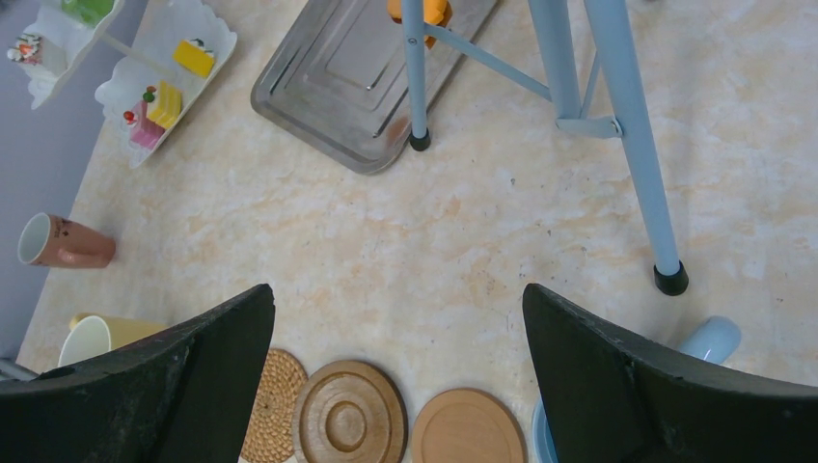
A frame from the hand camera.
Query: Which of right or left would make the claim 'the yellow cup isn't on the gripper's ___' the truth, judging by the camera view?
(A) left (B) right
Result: B
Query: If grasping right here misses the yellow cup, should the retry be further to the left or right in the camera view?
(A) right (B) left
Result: B
